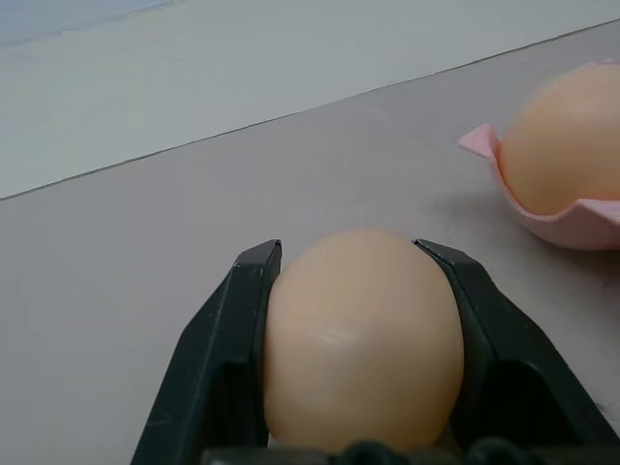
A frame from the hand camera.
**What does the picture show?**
A black gripper holds a tan, egg-like object above a pale grey surface, with a similar object in a pink holder at the right.

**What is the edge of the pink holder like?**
Its edge rises into pointed, petal-like tips.

**Give me the range from the camera to the pale orange-tan loose egg seen at [360, 339]. (Unit: millimeters) No need to be exact.**
62 mm

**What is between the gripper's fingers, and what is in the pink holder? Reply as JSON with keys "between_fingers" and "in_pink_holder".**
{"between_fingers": "a tan egg-like object", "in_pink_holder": "a tan egg-like object"}

